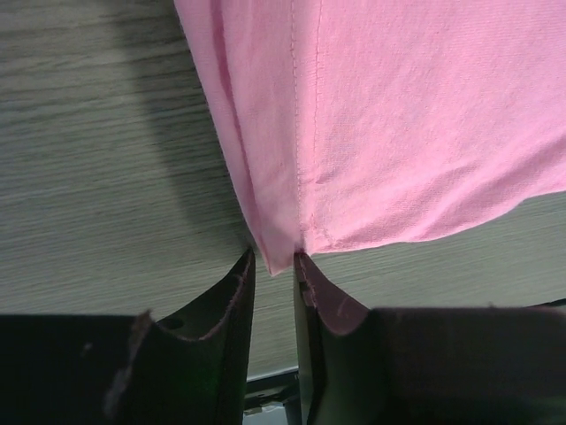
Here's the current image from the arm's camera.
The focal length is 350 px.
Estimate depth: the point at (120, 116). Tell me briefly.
The point at (120, 116) sits 88 millimeters from the camera.
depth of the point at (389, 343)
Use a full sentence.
The camera is separated from the point at (389, 343) by 32 millimeters.
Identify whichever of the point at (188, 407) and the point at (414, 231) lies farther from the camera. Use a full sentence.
Between the point at (188, 407) and the point at (414, 231), the object deeper in the scene is the point at (414, 231).
